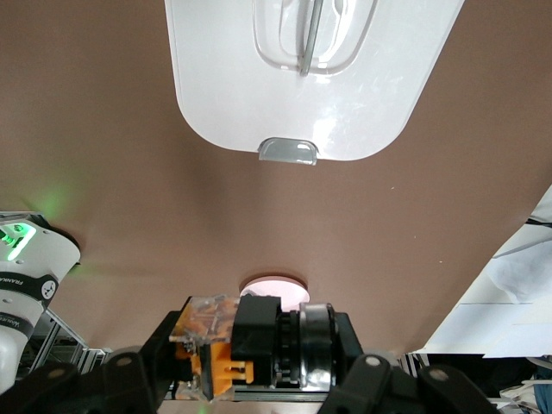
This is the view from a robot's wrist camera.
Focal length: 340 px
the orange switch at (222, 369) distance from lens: 12.5 cm
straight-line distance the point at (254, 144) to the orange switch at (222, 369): 27.2 cm
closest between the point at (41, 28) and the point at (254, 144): the point at (254, 144)
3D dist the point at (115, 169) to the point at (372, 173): 45.4 cm
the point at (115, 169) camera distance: 58.7 cm
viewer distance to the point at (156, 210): 66.4 cm
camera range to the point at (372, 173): 59.2 cm
